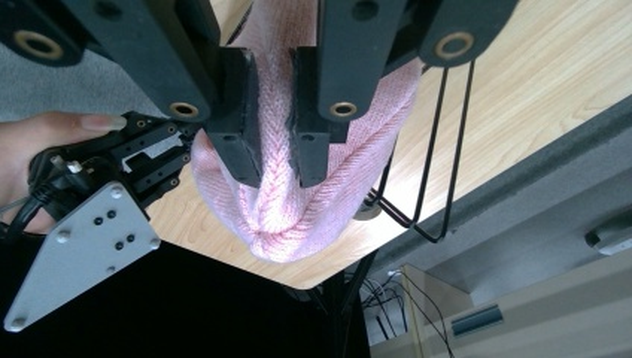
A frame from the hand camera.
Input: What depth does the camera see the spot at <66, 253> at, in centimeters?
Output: 17.3 centimetres
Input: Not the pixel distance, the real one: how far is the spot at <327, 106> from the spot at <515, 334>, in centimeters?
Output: 140.8 centimetres
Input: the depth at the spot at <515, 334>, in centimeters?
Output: 114.3 centimetres
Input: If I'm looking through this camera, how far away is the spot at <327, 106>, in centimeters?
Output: 6.9 centimetres
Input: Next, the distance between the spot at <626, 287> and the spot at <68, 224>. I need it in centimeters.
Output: 136.3 centimetres
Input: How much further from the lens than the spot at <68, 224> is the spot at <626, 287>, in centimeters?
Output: 79.7 centimetres
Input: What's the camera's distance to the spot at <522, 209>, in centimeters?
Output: 134.9 centimetres
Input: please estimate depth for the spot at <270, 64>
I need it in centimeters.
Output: 8.7 centimetres
